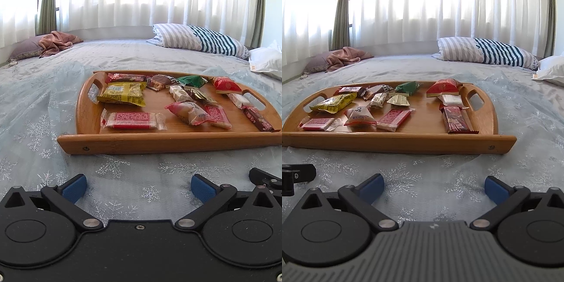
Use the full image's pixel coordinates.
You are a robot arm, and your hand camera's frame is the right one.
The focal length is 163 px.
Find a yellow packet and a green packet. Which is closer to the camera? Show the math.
Yellow packet: at (334, 103), depth ≈ 26.5 cm
Green packet: at (408, 87), depth ≈ 32.8 cm
Depths: 26.5 < 32.8
Answer: yellow packet
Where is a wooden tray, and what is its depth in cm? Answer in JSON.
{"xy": [398, 144], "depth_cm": 17.7}
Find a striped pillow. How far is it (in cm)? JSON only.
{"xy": [486, 52], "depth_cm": 109.5}
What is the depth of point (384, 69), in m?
0.730
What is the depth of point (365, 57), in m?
1.345
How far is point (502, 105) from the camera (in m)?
0.315
